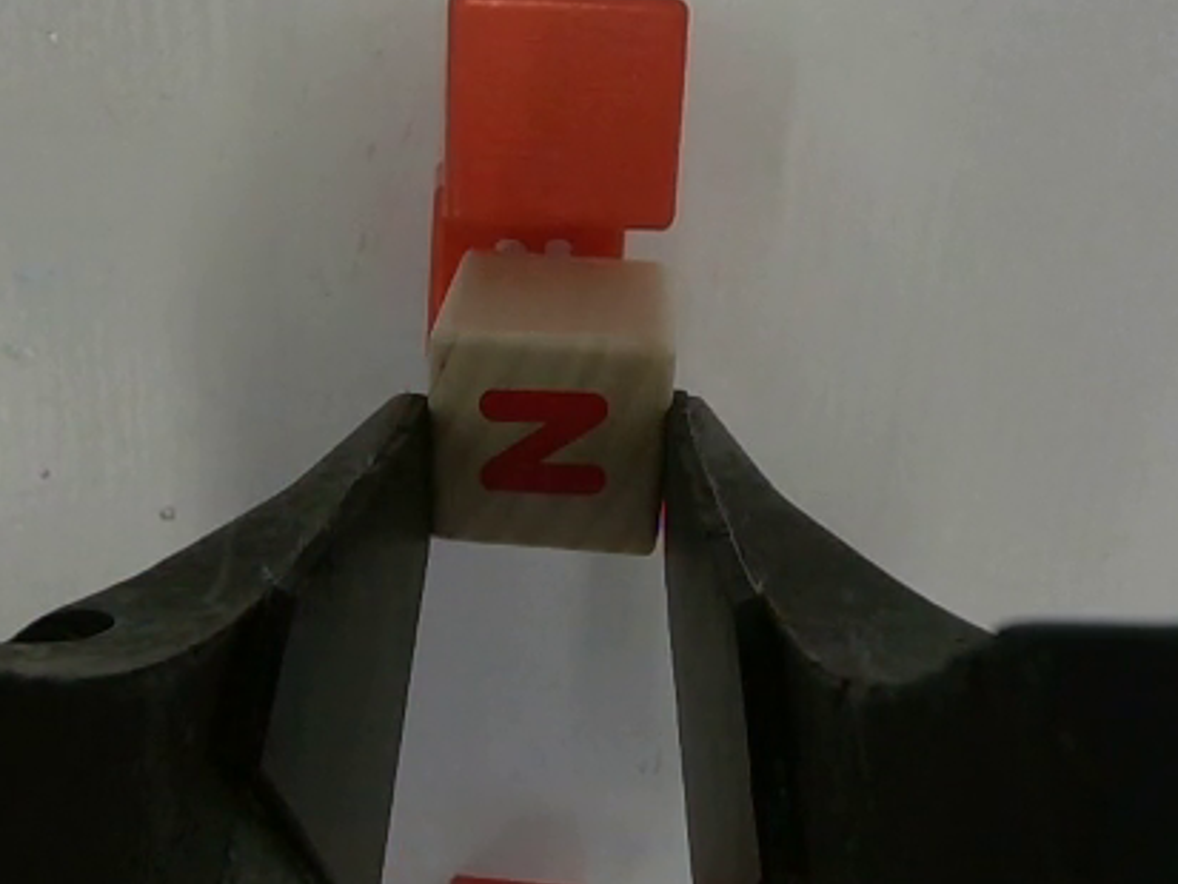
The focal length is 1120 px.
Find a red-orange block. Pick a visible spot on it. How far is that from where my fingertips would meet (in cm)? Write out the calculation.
Where the fingertips would meet: pixel (545, 421), depth ≈ 14.9 cm
Red-orange block: pixel (560, 78), depth ≈ 13.8 cm
Ahead = object depth - fingertip depth = 13.8 - 14.9 = -1.1 cm
Right of the fingertips ≈ 0.2 cm
Down from the fingertips ≈ -4.4 cm
Total distance = √(ahead² + right² + down²) = √((-1.1)² + 0.2² + (-4.4)²) = 4.5 cm
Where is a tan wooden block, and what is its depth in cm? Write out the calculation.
Location: (549, 343)
Opposite edges: (540, 547), (557, 256)
Size in the image = √((557 - 540)² + (547 - 256)²) = 291 px
True size ≈ 3.7 cm
Depth = focal length × true size / size in the image = 1120 × 3.7 / 291 = 14.2 cm
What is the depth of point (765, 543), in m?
0.093
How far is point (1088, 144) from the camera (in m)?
0.211
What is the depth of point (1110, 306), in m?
0.220
